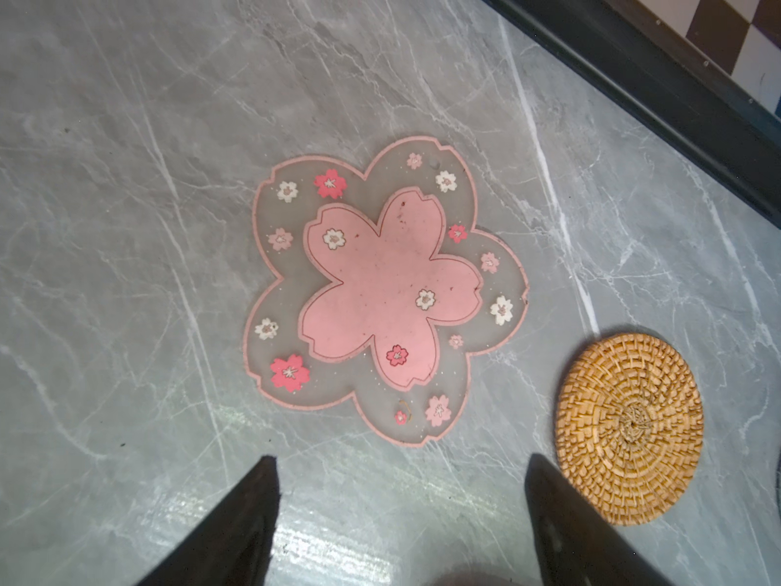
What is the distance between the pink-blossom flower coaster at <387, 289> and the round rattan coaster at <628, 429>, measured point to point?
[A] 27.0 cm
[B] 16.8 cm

B

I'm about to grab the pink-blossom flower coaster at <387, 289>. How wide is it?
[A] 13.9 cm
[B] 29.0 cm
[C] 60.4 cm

A

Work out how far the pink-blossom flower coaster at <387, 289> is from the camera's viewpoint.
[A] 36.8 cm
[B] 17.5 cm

B

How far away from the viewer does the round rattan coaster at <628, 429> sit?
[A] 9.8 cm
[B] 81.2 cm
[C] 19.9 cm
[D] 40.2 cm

C

